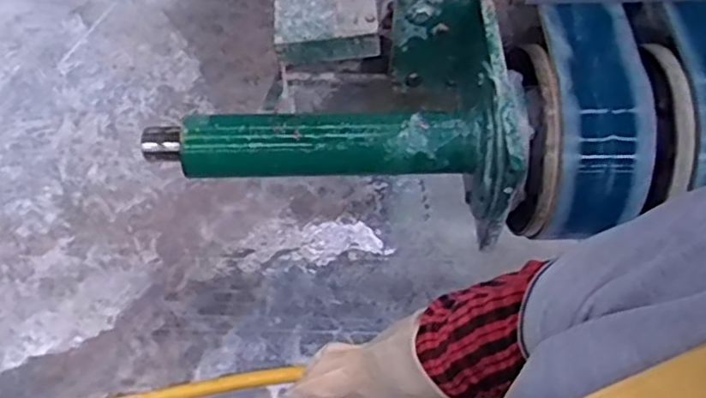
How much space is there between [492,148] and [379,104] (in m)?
0.672

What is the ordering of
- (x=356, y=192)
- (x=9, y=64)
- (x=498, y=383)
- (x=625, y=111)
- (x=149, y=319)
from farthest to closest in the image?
(x=9, y=64)
(x=356, y=192)
(x=149, y=319)
(x=625, y=111)
(x=498, y=383)

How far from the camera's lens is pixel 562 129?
2.883 ft

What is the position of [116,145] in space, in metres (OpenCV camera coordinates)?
(-0.581, -0.131, 1.685)

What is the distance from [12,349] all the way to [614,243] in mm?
1401

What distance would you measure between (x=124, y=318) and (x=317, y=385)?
0.892 meters

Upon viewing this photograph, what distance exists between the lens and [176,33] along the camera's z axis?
1883 millimetres

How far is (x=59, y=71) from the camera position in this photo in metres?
1.796

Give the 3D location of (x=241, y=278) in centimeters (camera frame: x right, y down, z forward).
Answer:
(-24.8, 17.5, 152.2)

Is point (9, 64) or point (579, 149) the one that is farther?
point (9, 64)

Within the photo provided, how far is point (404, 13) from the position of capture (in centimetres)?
100.4

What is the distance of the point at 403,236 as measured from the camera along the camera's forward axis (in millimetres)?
1590

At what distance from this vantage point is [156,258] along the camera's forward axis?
1.534 meters

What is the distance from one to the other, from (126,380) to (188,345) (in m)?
0.138

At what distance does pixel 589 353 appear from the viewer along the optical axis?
270 millimetres

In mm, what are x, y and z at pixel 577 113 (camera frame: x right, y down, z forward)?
(289, -110, 884)

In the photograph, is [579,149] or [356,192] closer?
[579,149]

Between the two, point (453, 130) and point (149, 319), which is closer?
point (453, 130)

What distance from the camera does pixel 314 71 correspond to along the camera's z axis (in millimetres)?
1459

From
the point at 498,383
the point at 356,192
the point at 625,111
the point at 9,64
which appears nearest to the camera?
the point at 498,383

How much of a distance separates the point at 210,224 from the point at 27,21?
0.829m

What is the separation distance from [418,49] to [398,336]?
1.936 feet

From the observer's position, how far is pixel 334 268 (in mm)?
1541
